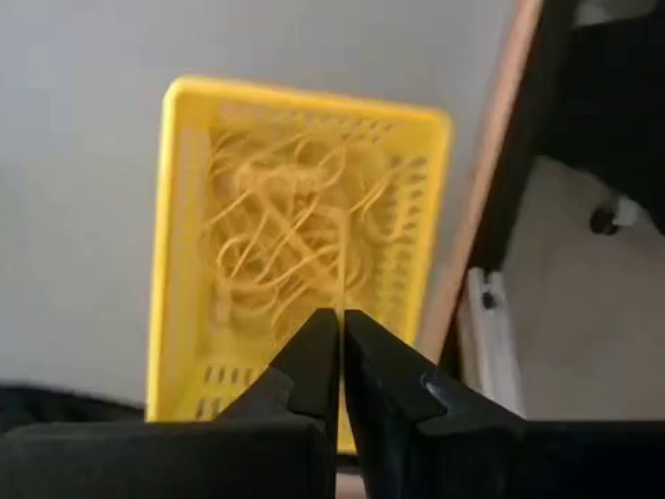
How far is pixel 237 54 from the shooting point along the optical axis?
0.717ft

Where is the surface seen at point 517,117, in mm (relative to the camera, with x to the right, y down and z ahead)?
(99, -71, 250)

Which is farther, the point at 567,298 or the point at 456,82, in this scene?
the point at 567,298

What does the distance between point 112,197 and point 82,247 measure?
31mm

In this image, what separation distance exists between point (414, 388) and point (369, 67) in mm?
199

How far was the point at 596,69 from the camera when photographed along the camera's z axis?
1.793ft

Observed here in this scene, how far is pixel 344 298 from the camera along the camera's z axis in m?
0.238

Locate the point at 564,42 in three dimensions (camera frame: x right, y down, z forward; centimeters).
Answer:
(12.2, -10.9, 24.6)

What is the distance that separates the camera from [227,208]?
0.221 m

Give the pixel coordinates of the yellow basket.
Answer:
[308, 106]

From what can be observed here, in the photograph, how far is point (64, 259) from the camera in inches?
8.79

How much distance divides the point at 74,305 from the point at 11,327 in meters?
0.036

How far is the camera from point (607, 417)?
1296 mm

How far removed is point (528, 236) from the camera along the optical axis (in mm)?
1139

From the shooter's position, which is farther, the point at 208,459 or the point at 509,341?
the point at 509,341

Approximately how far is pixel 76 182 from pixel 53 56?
0.060 meters

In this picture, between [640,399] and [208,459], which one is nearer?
[208,459]

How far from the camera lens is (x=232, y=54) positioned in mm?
218
